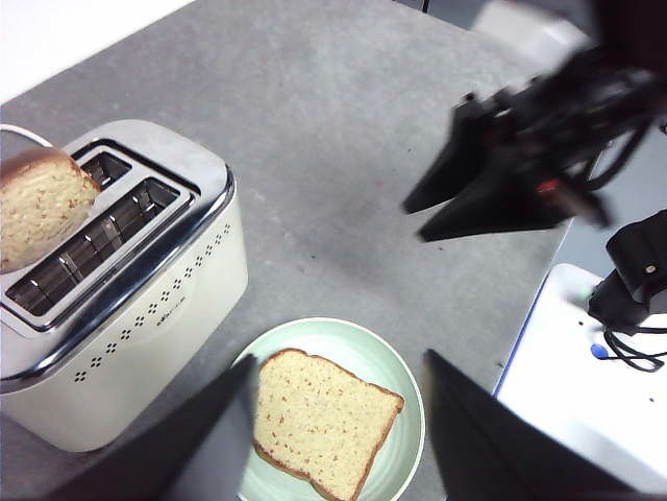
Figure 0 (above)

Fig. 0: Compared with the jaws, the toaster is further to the left in the image.
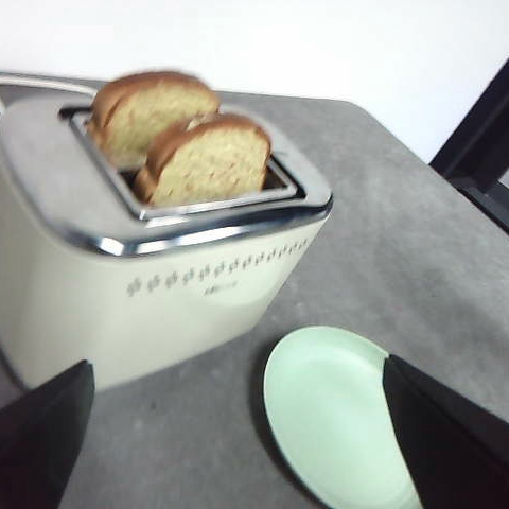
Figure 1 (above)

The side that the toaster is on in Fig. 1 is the left.
